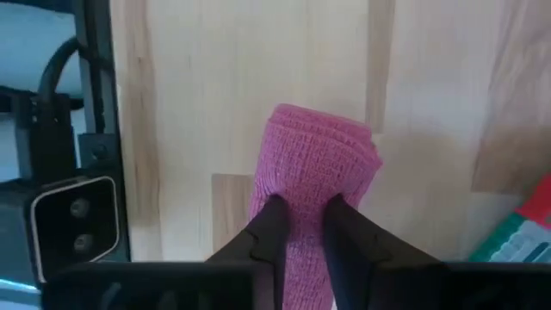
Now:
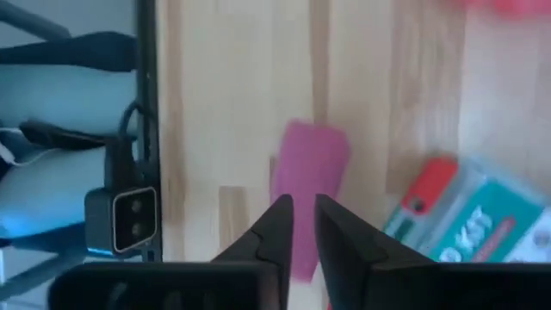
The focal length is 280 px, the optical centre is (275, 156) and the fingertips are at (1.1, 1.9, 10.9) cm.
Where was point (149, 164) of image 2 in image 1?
[104, 139]
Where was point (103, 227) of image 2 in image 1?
[18, 248]
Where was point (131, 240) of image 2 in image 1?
[71, 260]
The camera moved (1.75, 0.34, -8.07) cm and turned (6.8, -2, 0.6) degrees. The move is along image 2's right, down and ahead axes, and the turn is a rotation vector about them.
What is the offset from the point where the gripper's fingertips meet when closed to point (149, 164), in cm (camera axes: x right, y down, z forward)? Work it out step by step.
In image 1: (104, 139)
Lens distortion: small
Corrected for the turn = (104, 139) rotated by (-6.8, 2, -0.6) degrees = (117, 174)
Disparity in x = 117 - 149 = -32 px
Pixels from centre = 117 - 275 = -158 px
Depth = (focal length * move right - pixels from centre * move ahead) / disparity = (280 * 1.75 - (-158) * (-8.07)) / (-32) = (490 - 1275.06) / (-32) = -785.06 / (-32) = 24.5 cm
Right of the camera = (x - centre x) * depth / focal length = (149 - 275) * 24.5 / 280 = -11.0 cm
Down from the camera = (y - centre y) * depth / focal length = (164 - 156) * 24.5 / 280 = 0.7 cm
From the fingertips = (right, down, depth) - fingertips = (-11.0, 0.7, 24.5) - (1.1, 1.9, 10.9) = (-12.1, -1.2, 13.6) cm
Is that point where the fingertips would close? no
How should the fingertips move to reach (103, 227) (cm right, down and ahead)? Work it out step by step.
In image 1: (18, 248)
Lens distortion: small
Corrected for the turn = (18, 248) rotated by (-6.8, 2, -0.6) degrees = (25, 286)
Disparity in x = 25 - 103 = -78 px
Pixels from centre = 25 - 275 = -250 px
Depth = (focal length * move right - pixels from centre * move ahead) / disparity = (280 * 1.75 - (-250) * (-8.07)) / (-78) = (490 - 2017.5) / (-78) = -1527.5 / (-78) = 19.6 cm
Right of the camera ≈ -12.2 cm
Down from the camera ≈ 5.0 cm
From the fingertips = (right, down, depth) - fingertips = (-12.2, 5.0, 19.6) - (1.1, 1.9, 10.9) = (-13.3, 3.1, 8.7) cm
Is that point where the fingertips would close? no
